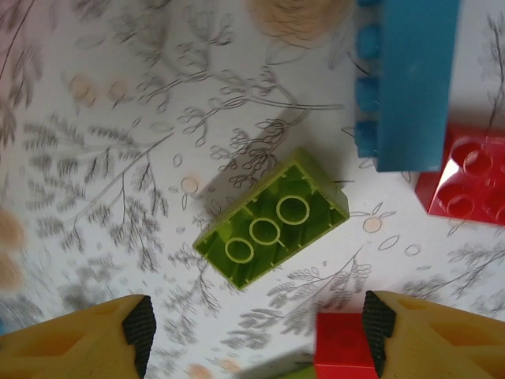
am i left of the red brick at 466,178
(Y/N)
Y
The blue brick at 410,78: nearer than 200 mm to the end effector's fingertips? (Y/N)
Y
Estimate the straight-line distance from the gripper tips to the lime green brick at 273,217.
~43 mm
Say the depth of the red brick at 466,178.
~106 mm
